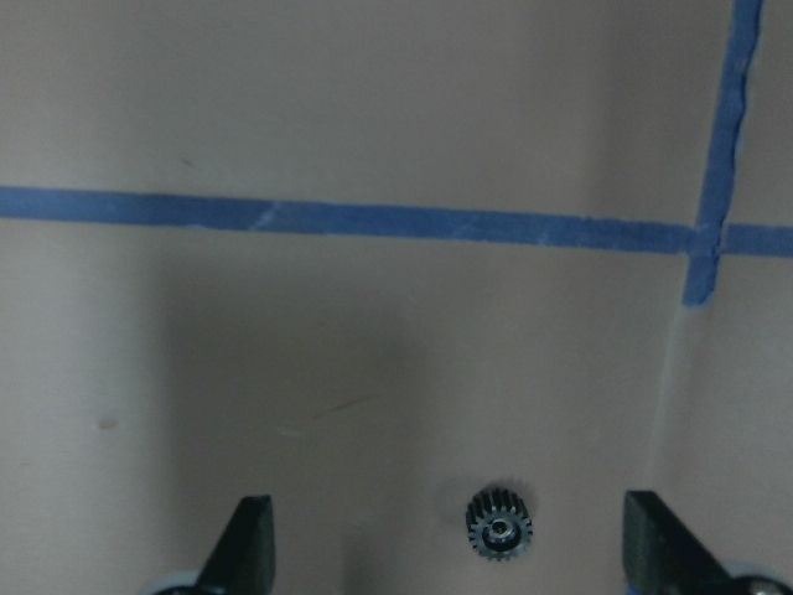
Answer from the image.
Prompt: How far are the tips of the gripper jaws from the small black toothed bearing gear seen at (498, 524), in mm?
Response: 38

